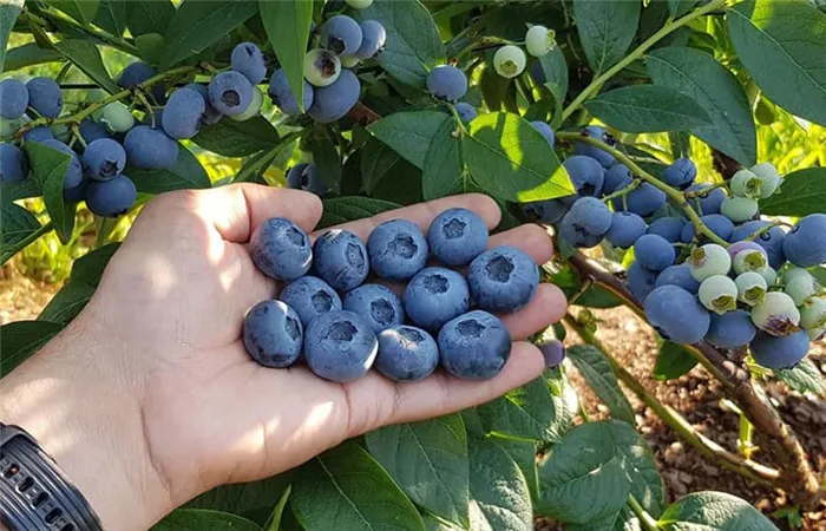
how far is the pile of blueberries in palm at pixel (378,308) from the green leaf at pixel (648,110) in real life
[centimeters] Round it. Looks like 12 cm.
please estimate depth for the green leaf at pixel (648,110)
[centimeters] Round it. 52 cm, roughly.
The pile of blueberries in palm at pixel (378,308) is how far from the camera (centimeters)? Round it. Its depth is about 52 cm.
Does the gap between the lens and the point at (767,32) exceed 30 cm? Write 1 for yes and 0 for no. 1
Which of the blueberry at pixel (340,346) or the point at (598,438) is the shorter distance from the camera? Pretty sure it's the blueberry at pixel (340,346).
